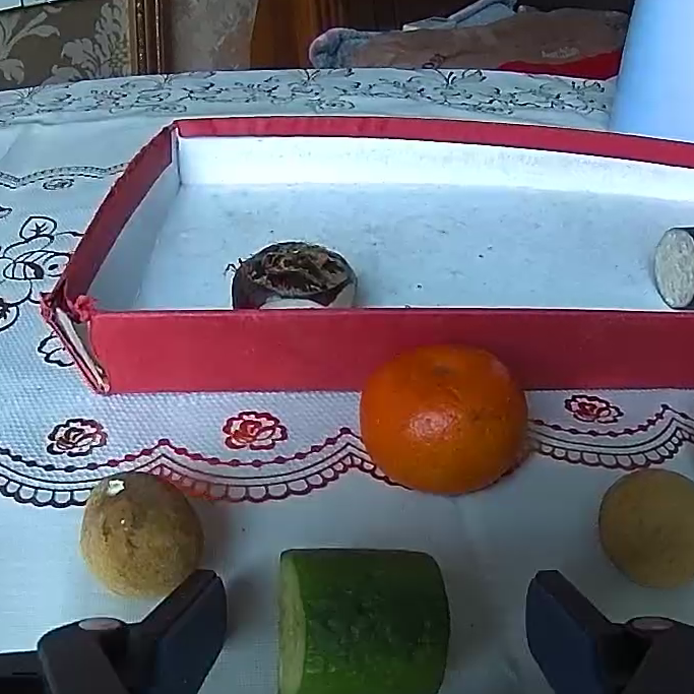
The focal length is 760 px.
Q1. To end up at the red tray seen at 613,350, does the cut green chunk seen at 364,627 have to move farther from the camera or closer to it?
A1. farther

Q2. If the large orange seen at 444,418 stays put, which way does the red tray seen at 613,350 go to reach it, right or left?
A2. left

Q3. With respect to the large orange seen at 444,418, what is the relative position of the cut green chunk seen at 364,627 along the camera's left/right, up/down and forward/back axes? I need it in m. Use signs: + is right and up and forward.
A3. [-0.02, -0.04, -0.05]

